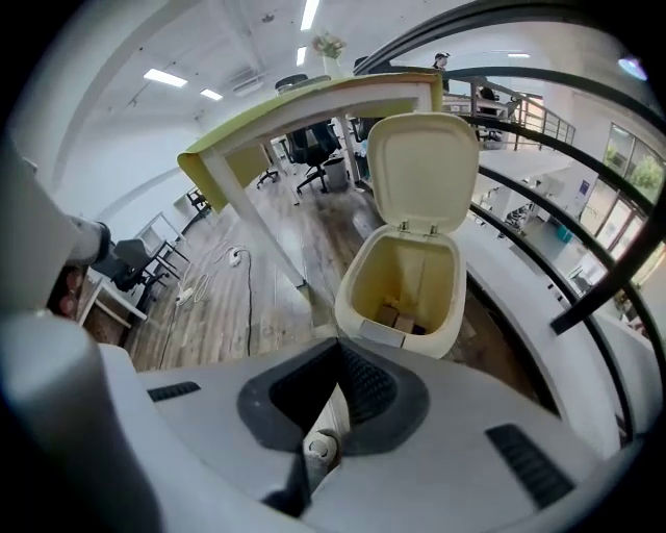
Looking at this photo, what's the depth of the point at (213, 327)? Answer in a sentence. The point at (213, 327) sits 81.2 cm from the camera.
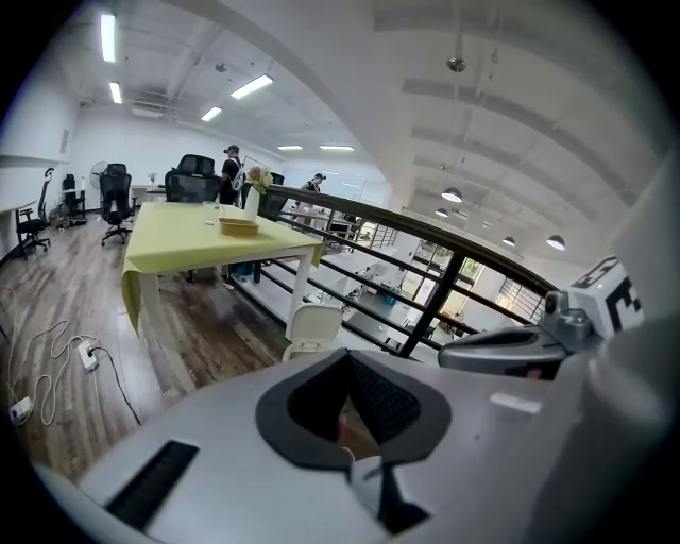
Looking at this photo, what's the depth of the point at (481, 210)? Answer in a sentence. The point at (481, 210) sits 462.3 cm from the camera.
